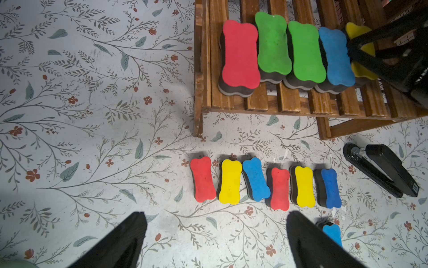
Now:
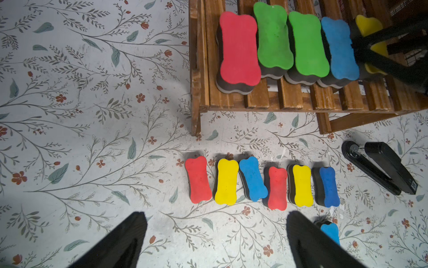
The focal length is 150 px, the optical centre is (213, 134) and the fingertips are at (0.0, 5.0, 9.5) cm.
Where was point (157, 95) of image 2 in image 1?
[163, 97]
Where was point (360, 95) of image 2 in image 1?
[356, 101]
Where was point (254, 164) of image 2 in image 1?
[256, 165]
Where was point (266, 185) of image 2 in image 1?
[269, 186]
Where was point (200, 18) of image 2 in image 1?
[205, 25]
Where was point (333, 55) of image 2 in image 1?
[330, 62]
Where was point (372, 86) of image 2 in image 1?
[369, 93]
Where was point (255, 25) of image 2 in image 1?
[256, 33]
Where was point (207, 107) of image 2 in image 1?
[209, 108]
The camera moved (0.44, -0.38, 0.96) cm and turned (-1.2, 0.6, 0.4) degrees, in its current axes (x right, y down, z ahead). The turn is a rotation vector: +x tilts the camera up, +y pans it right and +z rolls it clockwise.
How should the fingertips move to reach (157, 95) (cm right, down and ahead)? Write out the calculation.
Match in image 1: (163, 97)
Lens distortion: small
Corrected for the turn = (163, 97) rotated by (1.2, -0.6, -0.4) degrees = (161, 94)
Disparity in x = 161 − 157 = 4 px, too small to triangulate
Depth ≈ 28.7 cm
Right of the camera ≈ -10.8 cm
Down from the camera ≈ -7.0 cm
Offset = (right, down, depth) − fingertips = (-10.8, -7.0, 28.7) − (0.0, 5.0, 9.5) = (-10.8, -12.0, 19.2) cm
Between the fingers? no
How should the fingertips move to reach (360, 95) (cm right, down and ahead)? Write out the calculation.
Match in image 1: (356, 101)
Lens distortion: small
Corrected for the turn = (356, 101) rotated by (1.2, -0.6, -0.4) degrees = (353, 97)
Disparity in x = 353 − 360 = -7 px, too small to triangulate
Depth ≈ 17.9 cm
Right of the camera ≈ 17.5 cm
Down from the camera ≈ -4.4 cm
Offset = (right, down, depth) − fingertips = (17.5, -4.4, 17.9) − (0.0, 5.0, 9.5) = (17.5, -9.4, 8.4) cm
Between the fingers? no
